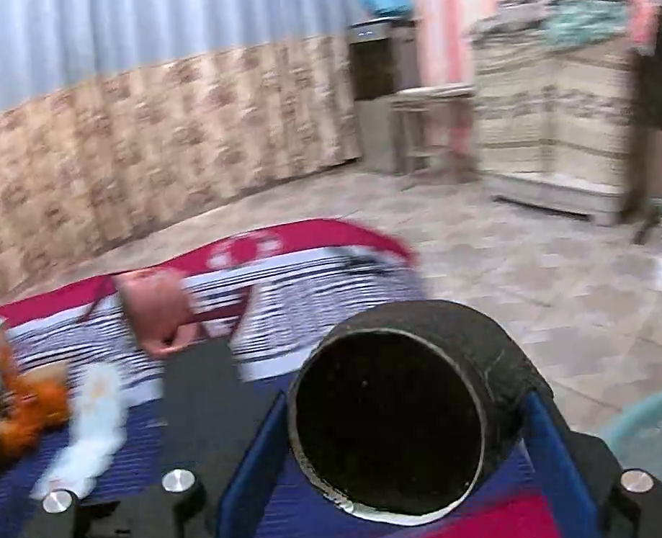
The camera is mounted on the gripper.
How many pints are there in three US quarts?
There are six US pints in three US quarts.

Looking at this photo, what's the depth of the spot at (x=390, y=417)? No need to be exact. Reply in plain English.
The depth at the spot at (x=390, y=417) is 12 cm.

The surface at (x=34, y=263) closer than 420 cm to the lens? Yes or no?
yes

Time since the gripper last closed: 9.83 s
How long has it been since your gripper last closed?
It has been 9.83 s since my gripper last closed.

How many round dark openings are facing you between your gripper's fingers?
Just one.

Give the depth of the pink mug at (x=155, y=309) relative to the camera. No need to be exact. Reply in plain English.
By my estimate, the pink mug at (x=155, y=309) is 40 cm from the camera.

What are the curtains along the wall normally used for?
Covering windows or walls, or giving privacy.

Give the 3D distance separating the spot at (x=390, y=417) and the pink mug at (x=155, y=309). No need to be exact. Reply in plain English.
As the crow flies, the spot at (x=390, y=417) to the pink mug at (x=155, y=309) is 34 cm.

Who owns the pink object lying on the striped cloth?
I can't tell from the photo who owns it.

